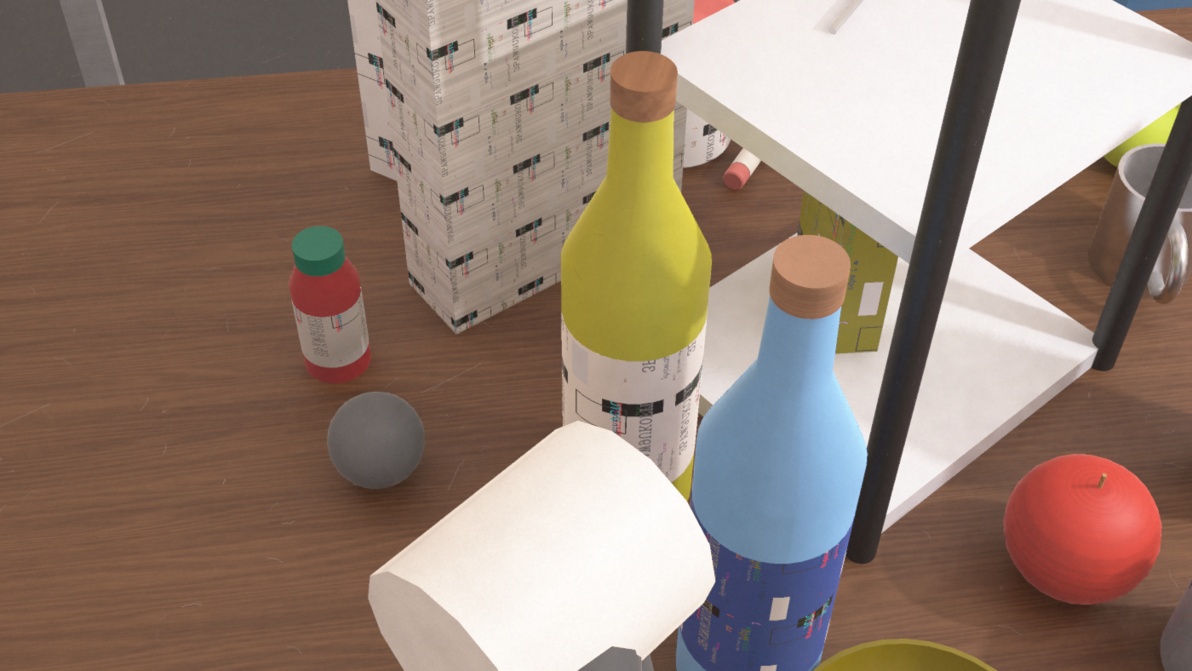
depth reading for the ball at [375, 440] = 0.823 metres
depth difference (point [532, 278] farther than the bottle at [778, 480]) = 0.345 metres
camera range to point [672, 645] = 0.792 metres
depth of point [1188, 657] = 0.751 metres
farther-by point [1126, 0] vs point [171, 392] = 1.503 metres
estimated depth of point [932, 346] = 0.922 metres
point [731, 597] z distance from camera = 0.678 metres
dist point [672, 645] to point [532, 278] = 0.280 metres
